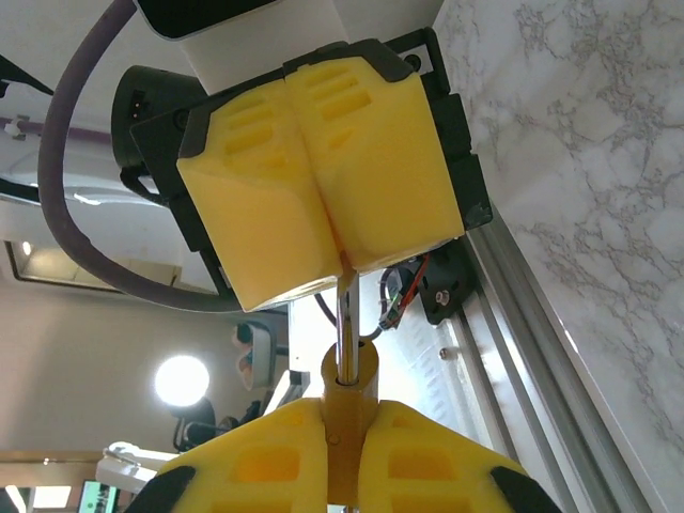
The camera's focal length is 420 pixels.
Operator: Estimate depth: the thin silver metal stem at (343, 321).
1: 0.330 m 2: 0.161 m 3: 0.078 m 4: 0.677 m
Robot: 3
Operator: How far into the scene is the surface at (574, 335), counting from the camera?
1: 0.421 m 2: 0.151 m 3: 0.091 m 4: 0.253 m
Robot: 4
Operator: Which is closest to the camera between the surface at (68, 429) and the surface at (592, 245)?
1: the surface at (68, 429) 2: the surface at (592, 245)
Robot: 2
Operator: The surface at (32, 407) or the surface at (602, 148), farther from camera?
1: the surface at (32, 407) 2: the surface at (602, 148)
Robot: 1
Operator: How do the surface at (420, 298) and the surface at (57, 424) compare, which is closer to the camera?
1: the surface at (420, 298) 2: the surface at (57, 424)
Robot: 1
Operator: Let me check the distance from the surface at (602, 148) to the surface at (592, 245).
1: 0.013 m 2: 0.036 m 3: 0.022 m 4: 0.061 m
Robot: 4
